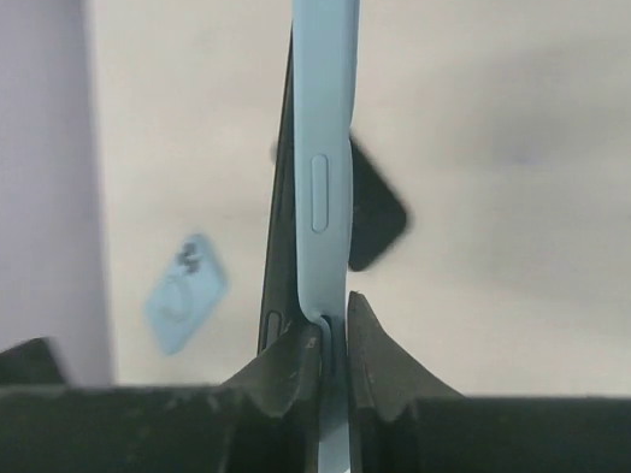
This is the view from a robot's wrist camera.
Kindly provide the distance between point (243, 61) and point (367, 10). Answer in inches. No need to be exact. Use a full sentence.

Going straight from point (243, 61) to point (367, 10) covers 6 inches.

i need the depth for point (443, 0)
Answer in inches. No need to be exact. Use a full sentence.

In this image, the depth of point (443, 0) is roughly 14 inches.

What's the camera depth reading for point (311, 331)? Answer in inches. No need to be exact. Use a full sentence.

The camera sees point (311, 331) at a depth of 4 inches.

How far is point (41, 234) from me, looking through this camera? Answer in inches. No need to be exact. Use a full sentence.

The distance between the lens and point (41, 234) is 29 inches.

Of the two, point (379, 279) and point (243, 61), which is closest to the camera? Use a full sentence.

Between point (379, 279) and point (243, 61), the one closer to the camera is point (379, 279).

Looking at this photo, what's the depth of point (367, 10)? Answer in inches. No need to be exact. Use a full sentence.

From where the picture was taken, point (367, 10) is about 15 inches away.

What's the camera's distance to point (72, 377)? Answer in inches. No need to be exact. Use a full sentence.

In camera coordinates, point (72, 377) has a depth of 30 inches.

